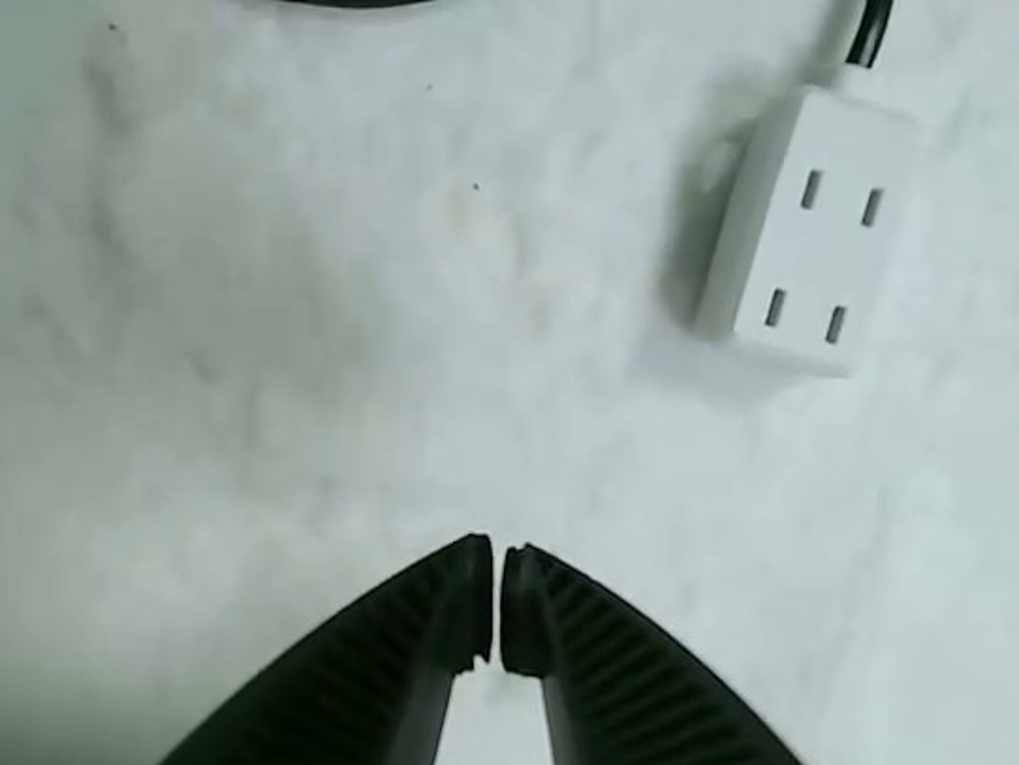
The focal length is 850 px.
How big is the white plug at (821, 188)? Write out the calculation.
Actual size ≈ 6.1 cm
Endpoints: (772, 358), (857, 68)
Size in the image = √((857 - 772)² + (358 - 68)²) = 302 px
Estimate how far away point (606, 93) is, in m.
0.170
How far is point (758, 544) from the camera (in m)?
0.185
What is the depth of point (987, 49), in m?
0.174
